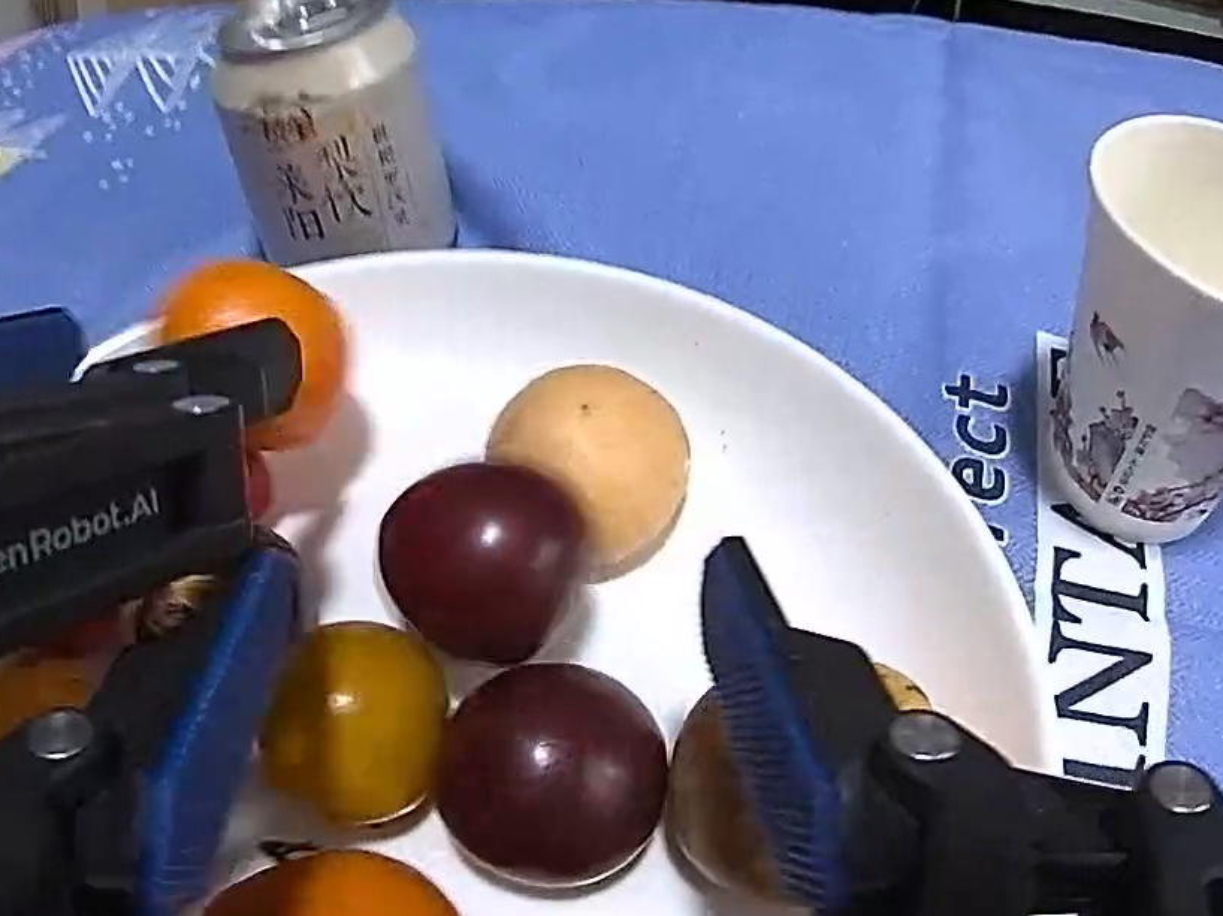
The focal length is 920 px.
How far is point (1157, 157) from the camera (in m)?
0.17
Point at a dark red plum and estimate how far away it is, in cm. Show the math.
Location: (486, 558)
Endpoints: (395, 500), (565, 608)
Size in the image = sqrt((565 - 395)^2 + (608 - 500)^2) = 201 px
Actual size ≈ 3.8 cm
Depth = focal length * actual size / size in the image = 920 * 3.8 / 201 = 17.4 cm
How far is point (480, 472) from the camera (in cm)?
17.6
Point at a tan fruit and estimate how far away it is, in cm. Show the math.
Location: (592, 449)
Endpoints: (534, 379), (669, 533)
Size in the image = sqrt((669 - 534)^2 + (533 - 379)^2) = 205 px
Actual size ≈ 4.4 cm
Depth = focal length * actual size / size in the image = 920 * 4.4 / 205 = 19.7 cm
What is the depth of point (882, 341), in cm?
24.6
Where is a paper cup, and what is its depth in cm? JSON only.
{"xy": [1210, 320], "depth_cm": 13.5}
